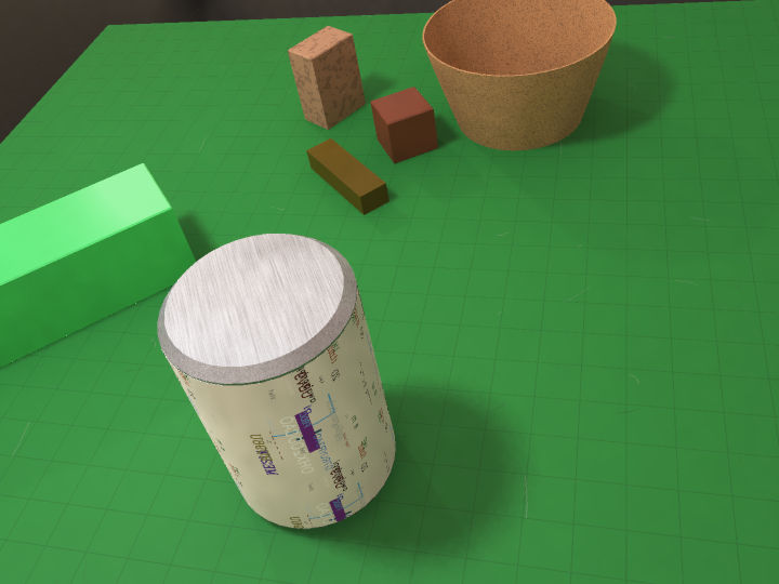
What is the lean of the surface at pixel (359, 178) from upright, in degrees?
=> 90
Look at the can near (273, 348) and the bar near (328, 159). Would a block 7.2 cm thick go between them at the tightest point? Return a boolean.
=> True
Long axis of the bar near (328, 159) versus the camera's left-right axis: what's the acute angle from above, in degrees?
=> 56
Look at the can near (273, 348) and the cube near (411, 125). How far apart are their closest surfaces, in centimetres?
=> 18.5
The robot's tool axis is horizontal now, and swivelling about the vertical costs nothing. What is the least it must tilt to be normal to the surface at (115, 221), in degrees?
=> 90
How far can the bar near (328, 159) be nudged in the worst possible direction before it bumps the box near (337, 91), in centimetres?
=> 3.2
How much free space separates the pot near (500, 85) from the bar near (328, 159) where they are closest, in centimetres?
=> 6.9
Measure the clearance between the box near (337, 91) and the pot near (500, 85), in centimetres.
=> 5.4
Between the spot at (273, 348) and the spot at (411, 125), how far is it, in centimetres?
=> 26.8
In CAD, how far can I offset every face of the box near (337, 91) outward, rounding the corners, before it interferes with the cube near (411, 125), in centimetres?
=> 3.9
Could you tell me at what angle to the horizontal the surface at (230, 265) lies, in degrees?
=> 0
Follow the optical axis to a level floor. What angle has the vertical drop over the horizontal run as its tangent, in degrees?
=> 45
